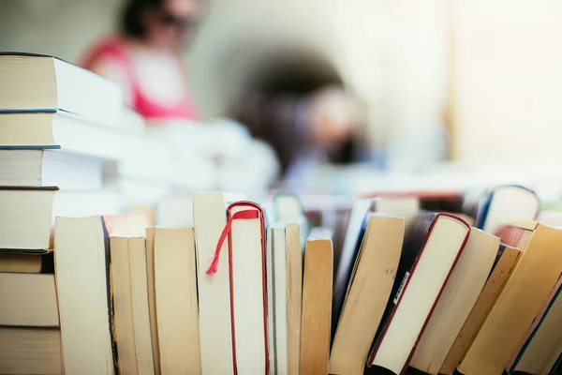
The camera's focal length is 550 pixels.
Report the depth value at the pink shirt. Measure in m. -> 1.92 meters.
